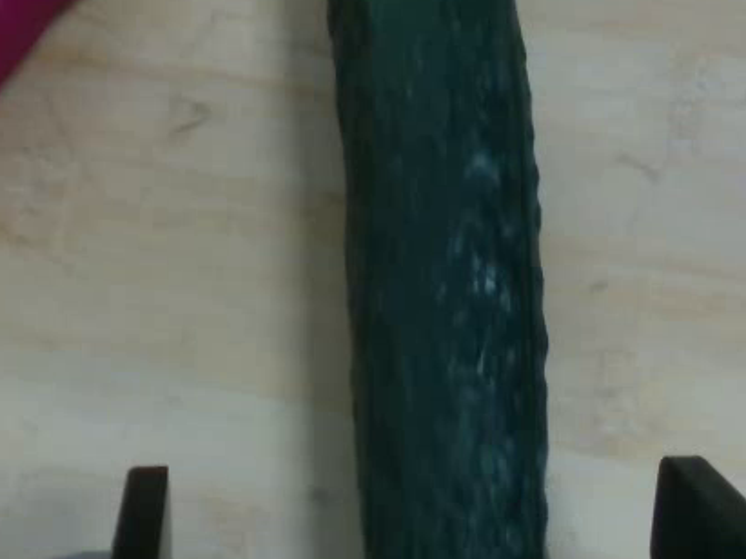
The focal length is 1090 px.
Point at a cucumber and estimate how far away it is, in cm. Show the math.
Pixel: (422, 9)
Endpoints: (349, 304), (541, 292)
Span in the image = sqrt((541 - 349)^2 + (304 - 292)^2) = 192 px
Physical span: about 3.4 cm
Depth = focal length * physical span / span in the image = 1090 * 3.4 / 192 = 19.3 cm
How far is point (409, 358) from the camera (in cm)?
19.0
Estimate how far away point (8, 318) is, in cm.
22.9
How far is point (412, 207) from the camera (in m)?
0.195
